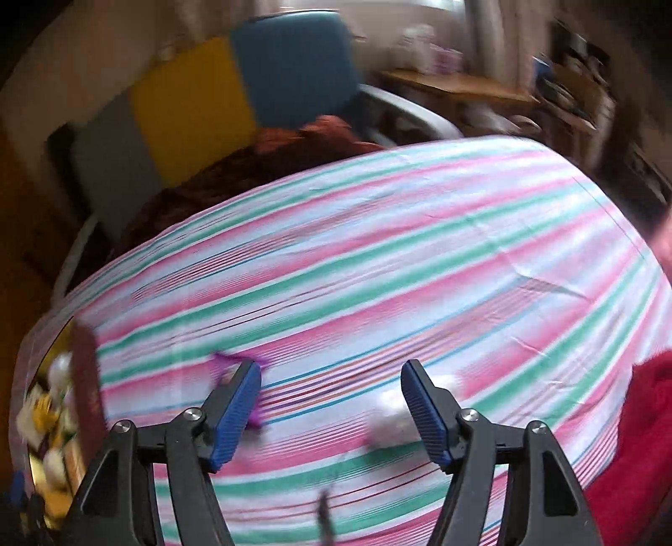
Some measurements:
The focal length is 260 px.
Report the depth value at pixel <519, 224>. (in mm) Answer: Around 250 millimetres.
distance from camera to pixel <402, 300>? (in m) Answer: Around 0.23 metres.
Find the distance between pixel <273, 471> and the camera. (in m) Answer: Around 0.16 metres.
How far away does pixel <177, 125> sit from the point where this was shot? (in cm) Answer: Around 60 centimetres.
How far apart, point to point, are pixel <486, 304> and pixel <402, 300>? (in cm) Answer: Around 8 centimetres.
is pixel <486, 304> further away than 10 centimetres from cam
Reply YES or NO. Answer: YES.
